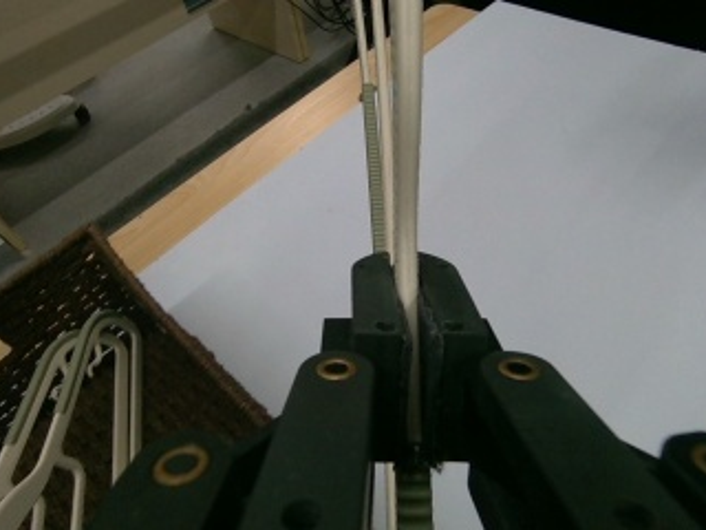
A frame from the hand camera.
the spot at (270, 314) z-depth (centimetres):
41.4
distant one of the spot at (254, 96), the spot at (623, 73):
spot at (254, 96)
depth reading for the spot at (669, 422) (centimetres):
31.8
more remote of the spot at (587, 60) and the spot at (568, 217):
spot at (587, 60)
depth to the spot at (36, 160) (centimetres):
165.6
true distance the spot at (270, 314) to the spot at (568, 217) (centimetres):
28.1
